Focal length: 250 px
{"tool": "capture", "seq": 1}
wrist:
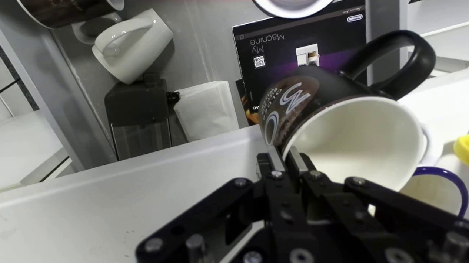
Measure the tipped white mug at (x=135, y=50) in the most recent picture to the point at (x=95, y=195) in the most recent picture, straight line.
19.7 cm
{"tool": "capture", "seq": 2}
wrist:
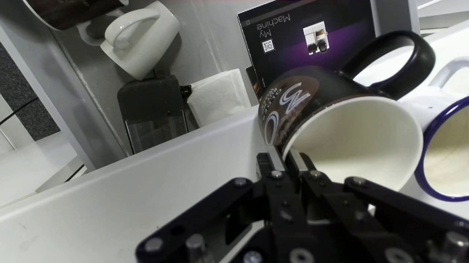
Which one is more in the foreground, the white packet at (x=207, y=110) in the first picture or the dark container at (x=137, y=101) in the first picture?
The dark container
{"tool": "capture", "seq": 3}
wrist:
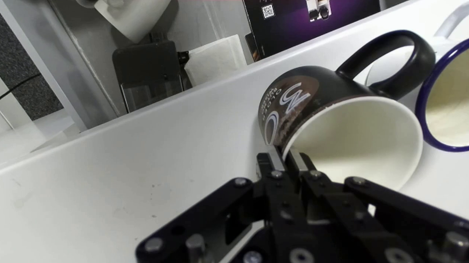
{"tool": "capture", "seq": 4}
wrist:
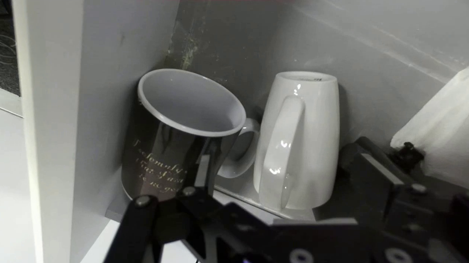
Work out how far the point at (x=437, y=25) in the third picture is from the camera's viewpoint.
25.0 cm
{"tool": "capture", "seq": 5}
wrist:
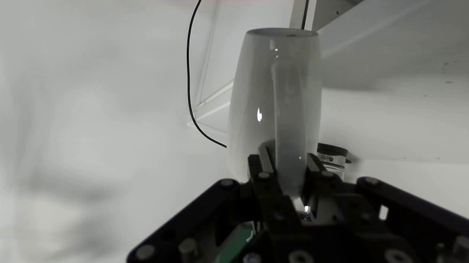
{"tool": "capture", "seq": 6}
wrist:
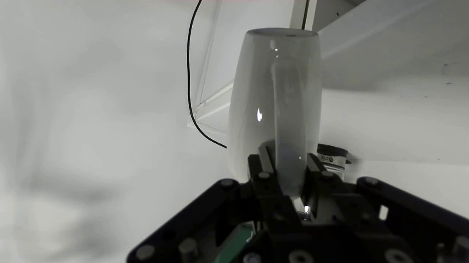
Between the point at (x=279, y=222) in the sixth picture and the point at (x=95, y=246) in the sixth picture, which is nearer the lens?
The point at (x=279, y=222) in the sixth picture
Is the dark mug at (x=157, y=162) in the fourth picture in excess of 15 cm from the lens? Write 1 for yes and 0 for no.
1
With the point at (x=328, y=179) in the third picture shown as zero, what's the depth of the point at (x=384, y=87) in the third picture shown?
3.5 cm
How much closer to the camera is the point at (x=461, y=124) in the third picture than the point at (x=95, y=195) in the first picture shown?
5.9 cm
